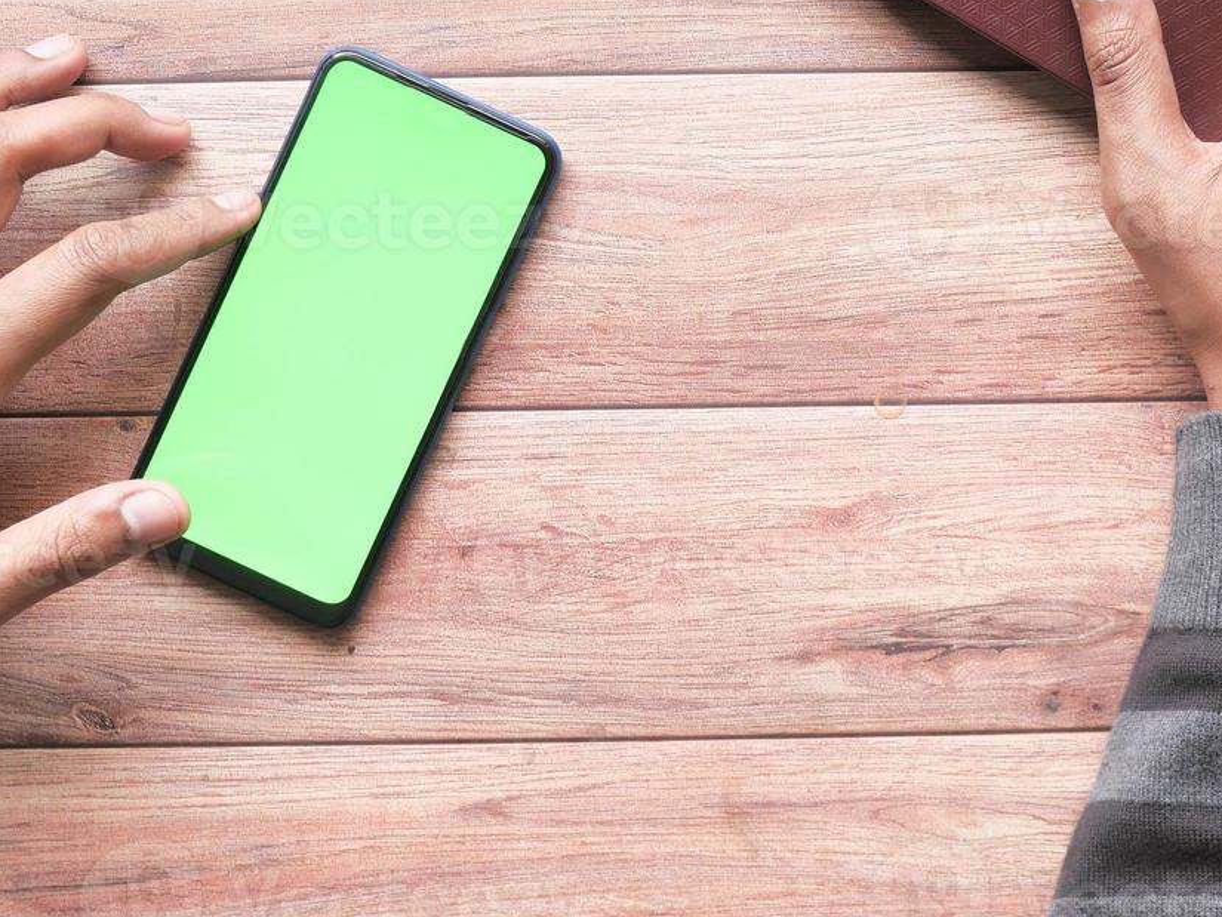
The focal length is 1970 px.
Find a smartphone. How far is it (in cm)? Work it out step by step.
Pixel: (345, 332)
Opposite edges: (236, 585), (449, 89)
Apparent size = √((449 − 236)² + (585 − 89)²) = 540 px
Real size ≈ 15.8 cm
Distance from the camera = focal length × real size ÷ apparent size = 1970 × 15.8 ÷ 540 = 57.6 cm
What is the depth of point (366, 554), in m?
0.571
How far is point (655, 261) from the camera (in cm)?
58.2
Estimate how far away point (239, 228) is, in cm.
56.3
